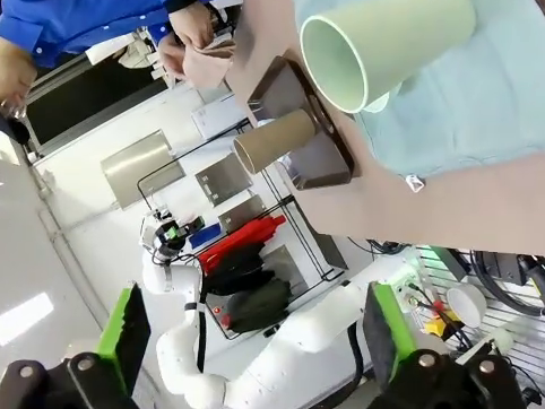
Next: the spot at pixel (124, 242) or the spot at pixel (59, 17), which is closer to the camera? The spot at pixel (59, 17)
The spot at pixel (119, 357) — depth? Approximately 106 mm
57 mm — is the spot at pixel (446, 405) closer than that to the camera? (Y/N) N
